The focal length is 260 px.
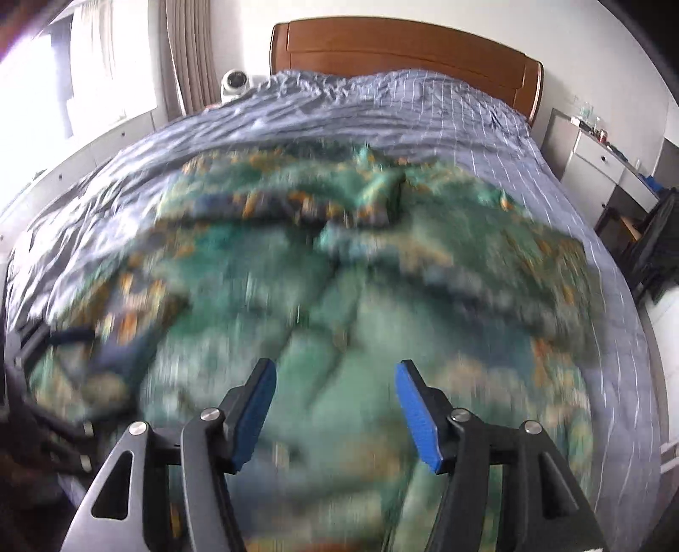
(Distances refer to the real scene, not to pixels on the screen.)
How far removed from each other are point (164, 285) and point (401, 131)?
73.0 centimetres

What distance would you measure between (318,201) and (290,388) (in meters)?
0.205

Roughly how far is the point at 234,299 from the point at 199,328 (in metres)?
0.038

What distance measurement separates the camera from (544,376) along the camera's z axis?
0.162 m

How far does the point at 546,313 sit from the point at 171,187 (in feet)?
1.542

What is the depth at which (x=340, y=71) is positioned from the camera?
3.923 ft

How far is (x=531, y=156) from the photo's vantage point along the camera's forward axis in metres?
0.705

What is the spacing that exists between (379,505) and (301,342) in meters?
0.121

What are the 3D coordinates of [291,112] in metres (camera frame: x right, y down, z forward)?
(-0.149, -0.629, 0.739)

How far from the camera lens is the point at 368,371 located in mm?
166

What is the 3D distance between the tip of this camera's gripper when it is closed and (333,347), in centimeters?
4.9

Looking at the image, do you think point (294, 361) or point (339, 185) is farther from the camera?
point (339, 185)

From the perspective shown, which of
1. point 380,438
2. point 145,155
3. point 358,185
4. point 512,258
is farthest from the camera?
point 145,155

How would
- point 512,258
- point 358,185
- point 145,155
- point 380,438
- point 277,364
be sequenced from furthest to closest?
point 145,155 > point 358,185 > point 512,258 > point 277,364 > point 380,438

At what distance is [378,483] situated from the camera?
117mm

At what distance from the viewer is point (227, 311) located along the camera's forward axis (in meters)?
0.198

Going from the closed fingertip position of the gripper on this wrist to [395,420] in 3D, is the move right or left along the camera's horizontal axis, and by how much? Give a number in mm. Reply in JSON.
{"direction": "right", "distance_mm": 36}

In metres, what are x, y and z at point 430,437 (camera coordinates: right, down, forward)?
(0.031, 0.046, 0.070)

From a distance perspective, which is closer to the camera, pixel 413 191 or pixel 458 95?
pixel 413 191

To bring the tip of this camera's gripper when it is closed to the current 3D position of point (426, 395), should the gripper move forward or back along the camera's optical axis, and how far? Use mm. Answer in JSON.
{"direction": "back", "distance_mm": 42}

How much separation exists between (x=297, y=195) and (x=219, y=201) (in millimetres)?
95

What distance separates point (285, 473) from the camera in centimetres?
12.1

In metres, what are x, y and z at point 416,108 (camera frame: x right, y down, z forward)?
(0.381, -0.854, 0.936)

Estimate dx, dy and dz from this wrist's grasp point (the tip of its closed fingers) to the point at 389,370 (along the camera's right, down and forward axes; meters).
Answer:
(0.036, 0.015, 0.037)

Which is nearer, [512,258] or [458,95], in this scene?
[512,258]

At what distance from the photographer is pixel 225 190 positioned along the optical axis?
285 mm

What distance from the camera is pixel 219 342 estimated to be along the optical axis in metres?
0.178
